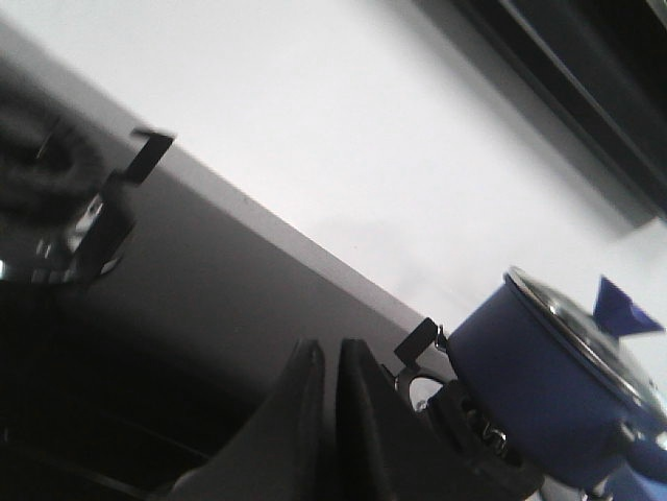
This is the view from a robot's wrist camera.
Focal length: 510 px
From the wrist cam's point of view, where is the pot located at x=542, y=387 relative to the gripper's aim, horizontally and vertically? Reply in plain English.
In the wrist camera view, aligning the jaws with the pot located at x=542, y=387 takes a move of 147 millimeters to the right and 155 millimeters down.
